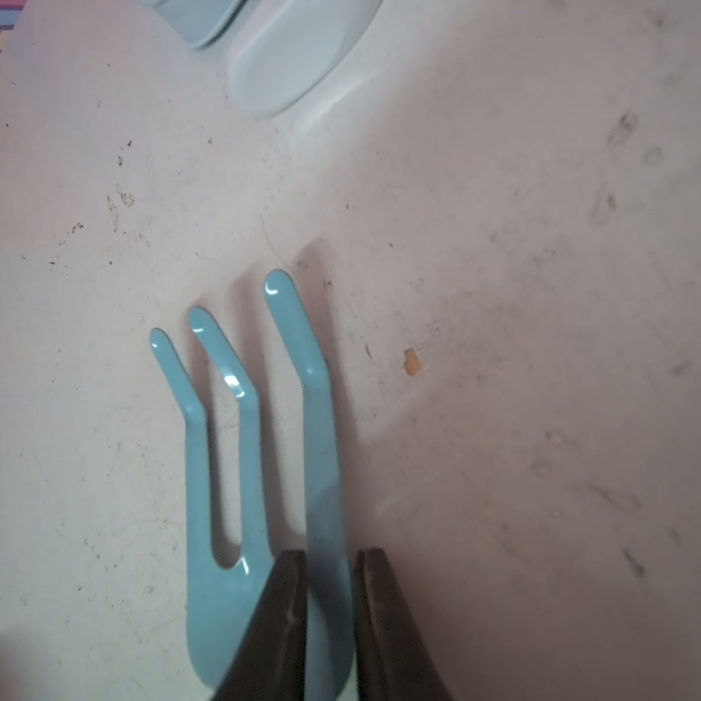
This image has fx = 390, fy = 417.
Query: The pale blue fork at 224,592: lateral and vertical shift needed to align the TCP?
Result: 3.6 centimeters left, 2.5 centimeters down.
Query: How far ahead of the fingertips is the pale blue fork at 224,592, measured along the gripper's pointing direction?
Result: 1.2 centimeters.
